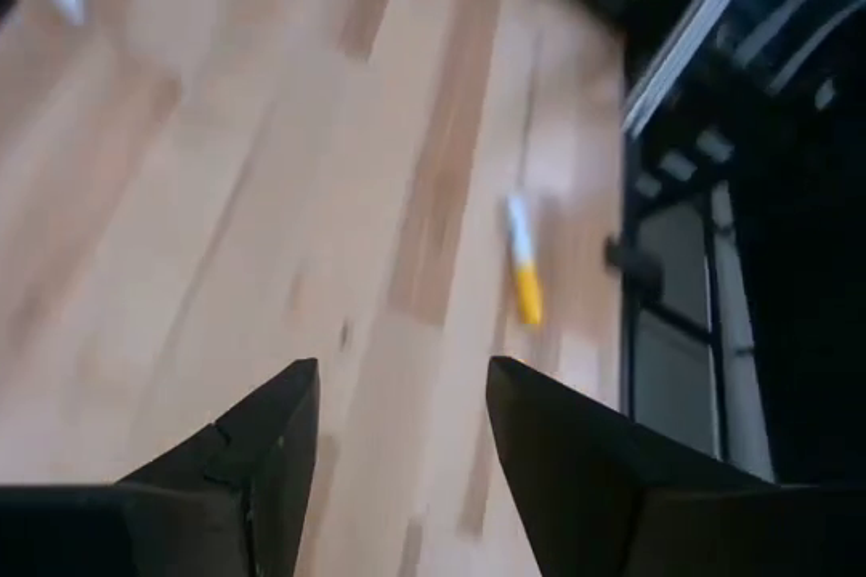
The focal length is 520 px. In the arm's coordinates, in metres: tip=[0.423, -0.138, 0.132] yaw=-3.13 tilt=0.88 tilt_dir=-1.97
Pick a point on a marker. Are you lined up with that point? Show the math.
Marker: pixel (523, 255)
Where the gripper would land if lowered straight down: (249, 460)
Offset right in the picture ≈ 0.160 m
Offset up in the picture ≈ 0.131 m
Picture right, in the arm's axes = (cos(yaw), sin(yaw)) = (cos(-3.13), sin(-3.13)) = (-1.000, -0.012)
Picture up, in the arm's axes = (-sin(yaw), cos(yaw)) = (0.012, -1.000)
Move = offset right × picture right + offset up × picture up = 0.160 × (-1.000, -0.012) + 0.131 × (0.012, -1.000) = (-0.158, -0.133) m
Goal = tip + move = (0.423, -0.138) + (-0.158, -0.133) = (0.265, -0.271) m
Distance to move = √((-0.158)² + (-0.133)²) = 0.207 m
Lined up (within 0.02 m)? 0.207 ≥ 0.02, so no
